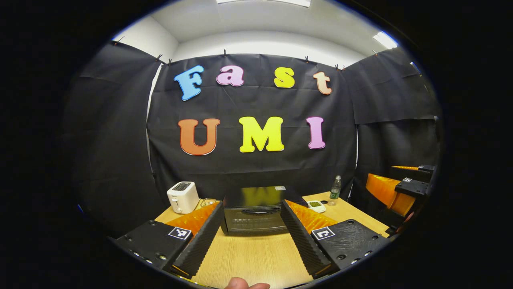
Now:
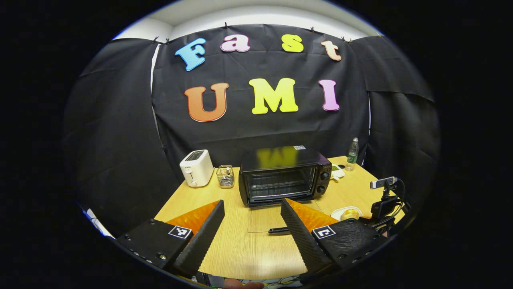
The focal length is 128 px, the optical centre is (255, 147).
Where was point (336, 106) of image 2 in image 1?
[322, 144]
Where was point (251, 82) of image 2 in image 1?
[241, 120]
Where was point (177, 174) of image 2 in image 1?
[164, 199]
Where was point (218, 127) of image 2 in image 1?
[207, 161]
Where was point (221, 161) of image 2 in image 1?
[206, 194]
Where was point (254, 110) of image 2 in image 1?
[241, 149]
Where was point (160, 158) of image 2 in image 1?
[149, 182]
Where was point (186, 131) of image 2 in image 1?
[176, 161]
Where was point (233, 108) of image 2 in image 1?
[222, 145]
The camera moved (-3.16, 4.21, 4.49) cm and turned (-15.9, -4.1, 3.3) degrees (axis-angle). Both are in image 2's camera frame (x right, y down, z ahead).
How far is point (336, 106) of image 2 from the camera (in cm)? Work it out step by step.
Same point in image 1: (322, 144)
Lens distortion: too large to triangulate
Depth by eye ≈ 80.5 cm
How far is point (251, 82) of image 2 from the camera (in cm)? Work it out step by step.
Same point in image 1: (241, 120)
Lens distortion: too large to triangulate
Depth by eye ≈ 77.0 cm
